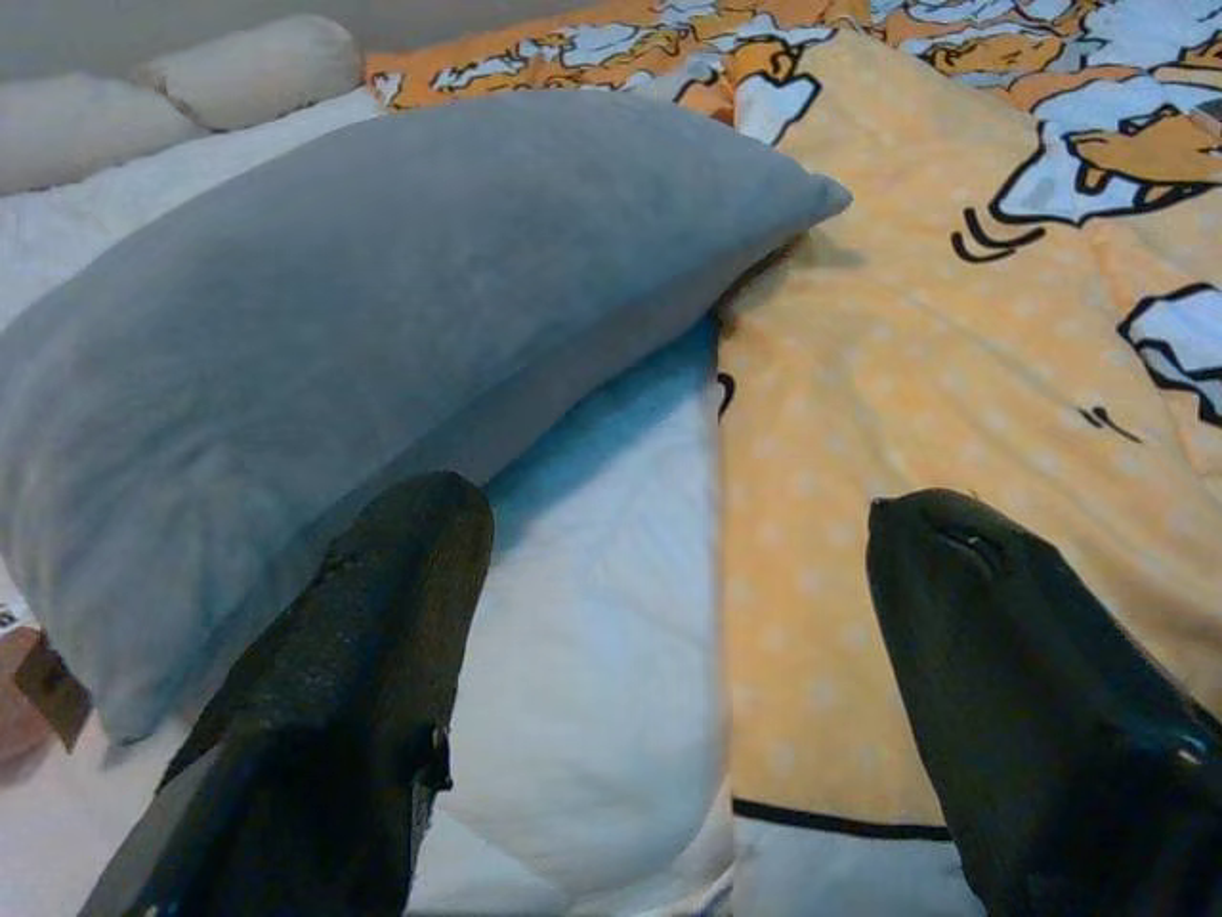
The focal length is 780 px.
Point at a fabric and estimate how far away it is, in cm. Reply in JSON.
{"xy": [86, 119], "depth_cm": 101.8}
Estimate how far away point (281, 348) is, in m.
0.275
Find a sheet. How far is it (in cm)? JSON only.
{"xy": [587, 807], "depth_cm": 27.9}
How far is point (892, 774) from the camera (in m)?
0.287
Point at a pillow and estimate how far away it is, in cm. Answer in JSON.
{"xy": [388, 304], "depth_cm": 29.3}
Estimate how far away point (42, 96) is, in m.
1.017
